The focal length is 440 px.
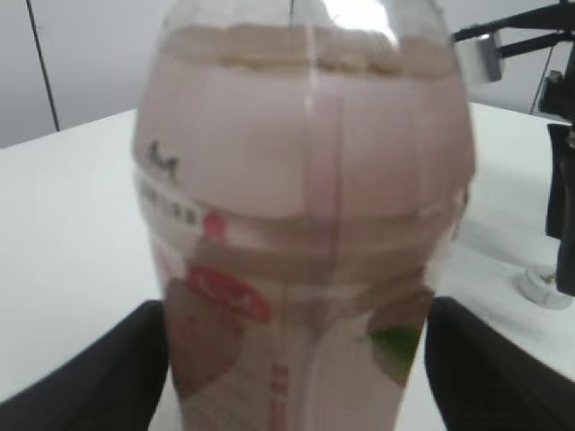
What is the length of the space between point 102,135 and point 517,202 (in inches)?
14.17

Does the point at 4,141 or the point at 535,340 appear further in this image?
the point at 4,141

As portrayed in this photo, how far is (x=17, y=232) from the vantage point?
27.3 centimetres

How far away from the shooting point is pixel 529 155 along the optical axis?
436 mm

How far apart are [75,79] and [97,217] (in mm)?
275

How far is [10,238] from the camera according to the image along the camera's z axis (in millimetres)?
268

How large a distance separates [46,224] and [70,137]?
0.458 ft

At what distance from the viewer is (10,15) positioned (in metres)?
0.428

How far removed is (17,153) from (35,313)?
0.637 ft

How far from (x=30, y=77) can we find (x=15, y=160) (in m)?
0.151

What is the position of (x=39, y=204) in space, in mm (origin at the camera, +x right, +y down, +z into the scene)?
(-167, 2, 300)

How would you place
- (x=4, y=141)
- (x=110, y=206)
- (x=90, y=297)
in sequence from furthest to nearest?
(x=4, y=141)
(x=110, y=206)
(x=90, y=297)

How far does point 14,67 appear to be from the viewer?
444 millimetres

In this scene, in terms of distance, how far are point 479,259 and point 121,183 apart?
25.7cm

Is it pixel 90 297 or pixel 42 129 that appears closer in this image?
pixel 90 297

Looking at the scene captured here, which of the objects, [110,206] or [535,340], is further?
[110,206]

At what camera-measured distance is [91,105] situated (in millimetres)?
520

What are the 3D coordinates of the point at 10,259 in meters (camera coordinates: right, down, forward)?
(-0.156, 0.033, 0.252)

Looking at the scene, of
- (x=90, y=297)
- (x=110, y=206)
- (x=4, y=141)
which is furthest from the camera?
(x=4, y=141)

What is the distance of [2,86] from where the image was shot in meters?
0.439

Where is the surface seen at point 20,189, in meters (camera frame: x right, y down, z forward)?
(-0.188, -0.008, 0.314)

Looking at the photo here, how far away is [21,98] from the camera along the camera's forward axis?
0.457 meters

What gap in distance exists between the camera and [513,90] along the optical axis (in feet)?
1.865
